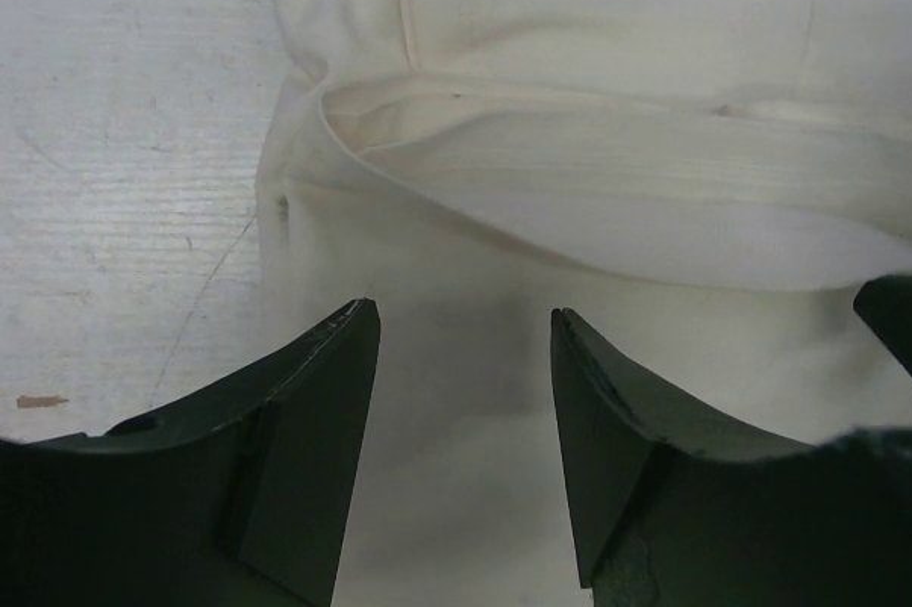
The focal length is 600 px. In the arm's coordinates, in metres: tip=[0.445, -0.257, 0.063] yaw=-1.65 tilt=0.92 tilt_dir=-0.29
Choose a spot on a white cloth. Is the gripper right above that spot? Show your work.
White cloth: at (664, 108)
Spot straight below the gripper: (434, 306)
Error right in the picture: about 0.079 m
Error up in the picture: about 0.066 m
Picture right, in the arm's axes = (cos(yaw), sin(yaw)) = (cos(-1.65), sin(-1.65)) = (-0.079, -0.997)
Picture up, in the arm's axes = (-sin(yaw), cos(yaw)) = (0.997, -0.079)
Move = error right * picture right + error up * picture up = 0.079 * (-0.079, -0.997) + 0.066 * (0.997, -0.079) = (0.060, -0.084) m
Target = tip + move = (0.445, -0.257) + (0.060, -0.084) = (0.505, -0.341) m
Distance to move = sqrt(0.060^2 + (-0.084)^2) = 0.103 m
Lined up (within 0.02 m)? 0.103 >= 0.02, so no
